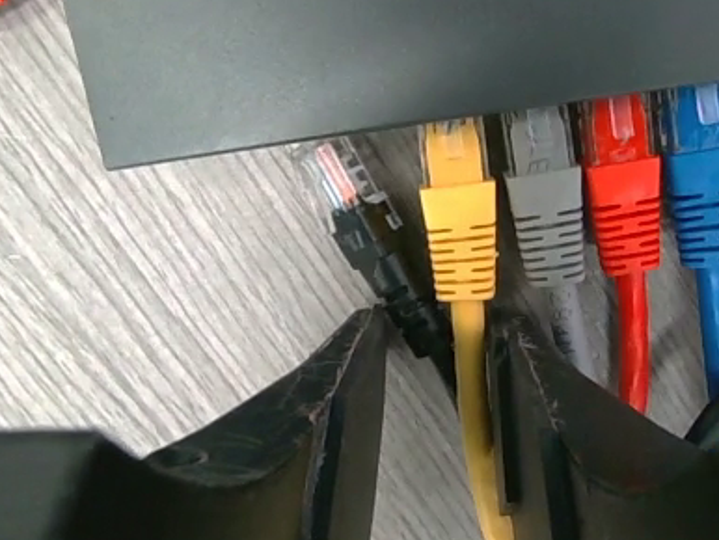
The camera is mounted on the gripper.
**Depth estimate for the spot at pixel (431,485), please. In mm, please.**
About 163 millimetres.

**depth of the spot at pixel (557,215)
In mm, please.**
I'd estimate 127 millimetres.

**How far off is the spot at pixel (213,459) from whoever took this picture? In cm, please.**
7.5 centimetres from the camera.

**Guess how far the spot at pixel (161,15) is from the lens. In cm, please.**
It's 11.5 centimetres away.

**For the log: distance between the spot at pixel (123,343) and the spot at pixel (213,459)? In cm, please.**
The distance is about 9.2 centimetres.

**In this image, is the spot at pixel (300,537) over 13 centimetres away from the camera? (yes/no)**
No.

